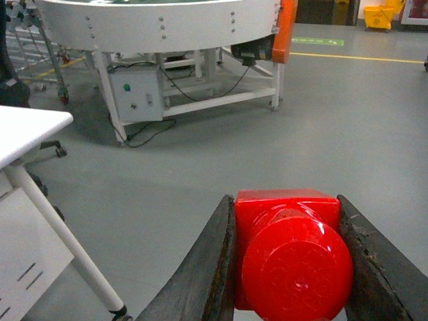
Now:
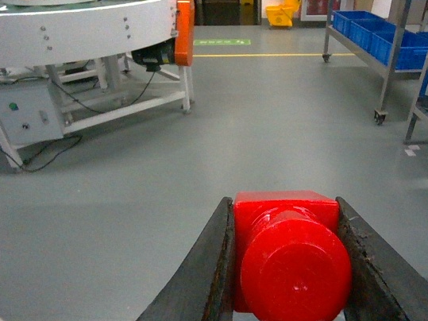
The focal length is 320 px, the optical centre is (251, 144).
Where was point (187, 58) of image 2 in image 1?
[283, 55]
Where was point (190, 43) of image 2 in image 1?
[288, 40]
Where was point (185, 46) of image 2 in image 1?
[283, 43]
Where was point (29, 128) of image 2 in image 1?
[136, 108]
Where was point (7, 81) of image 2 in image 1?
[123, 64]
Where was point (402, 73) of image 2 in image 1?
out of view
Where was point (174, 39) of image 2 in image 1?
[274, 35]
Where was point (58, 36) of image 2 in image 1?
[172, 27]
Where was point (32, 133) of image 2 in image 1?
[138, 112]
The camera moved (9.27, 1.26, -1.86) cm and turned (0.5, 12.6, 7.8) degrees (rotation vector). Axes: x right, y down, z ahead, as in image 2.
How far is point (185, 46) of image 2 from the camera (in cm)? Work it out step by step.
In image 1: (283, 43)
Lens distortion: small
Without the rotation = (283, 43) rotated by (-0.5, -12.6, -7.8) degrees = (199, 47)
Parallax in x = 199 - 185 = 14 px
Pixels from centre = 199 - 251 = -52 px
Depth = (focal length * move right - pixels from centre * move ahead) / parallax = (320 * 9.27 - (-52) * (-1.86)) / 14 = (2966.4 - 96.72) / 14 = 2869.68 / 14 = 205.0 cm
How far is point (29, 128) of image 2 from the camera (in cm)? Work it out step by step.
In image 1: (136, 108)
Lens distortion: small
Without the rotation = (136, 108) rotated by (-0.5, -12.6, -7.8) degrees = (44, 130)
Parallax in x = 44 - 29 = 15 px
Pixels from centre = 44 - 251 = -207 px
Depth = (focal length * move right - pixels from centre * move ahead) / parallax = (320 * 9.27 - (-207) * (-1.86)) / 15 = (2966.4 - 385.02) / 15 = 2581.38 / 15 = 172.1 cm
